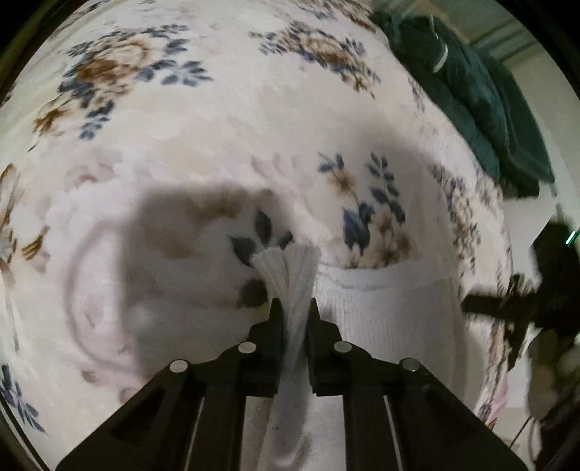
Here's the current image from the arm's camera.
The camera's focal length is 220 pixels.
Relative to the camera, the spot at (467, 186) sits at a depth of 0.373 m.
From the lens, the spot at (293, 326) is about 0.106 m away.
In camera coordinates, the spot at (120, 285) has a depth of 0.101 m.
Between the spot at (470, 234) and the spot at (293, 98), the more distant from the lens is the spot at (470, 234).
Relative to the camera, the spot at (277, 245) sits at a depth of 0.154 m.
